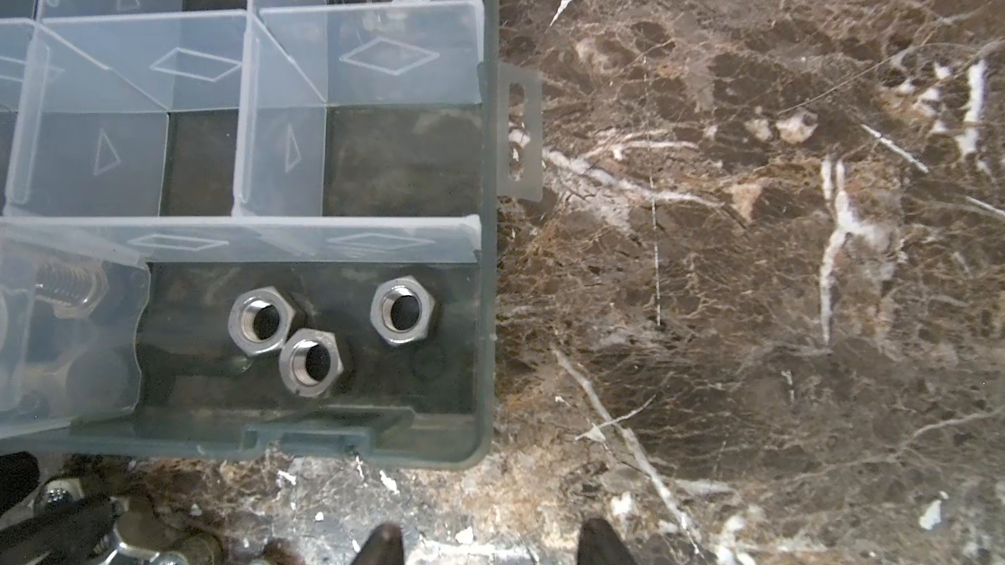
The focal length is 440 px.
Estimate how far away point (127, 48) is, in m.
0.15
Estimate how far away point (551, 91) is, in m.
0.19
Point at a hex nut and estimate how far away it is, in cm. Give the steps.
Location: (301, 366)
Edge pixels: (286, 387), (336, 337)
Size in pixels = √((336 − 286)² + (387 − 337)²) = 71 px
True size ≈ 2.6 cm
Distance from the camera = focal length × true size / size in pixels = 440 × 2.6 / 71 = 16.1 cm
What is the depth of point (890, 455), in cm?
16.5
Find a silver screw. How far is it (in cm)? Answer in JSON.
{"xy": [72, 288], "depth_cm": 15.2}
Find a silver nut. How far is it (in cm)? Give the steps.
Location: (404, 304)
Edge pixels: (370, 319), (435, 301)
Size in pixels = √((435 − 370)² + (319 − 301)²) = 67 px
True size ≈ 2.6 cm
Distance from the camera = focal length × true size / size in pixels = 440 × 2.6 / 67 = 17.1 cm
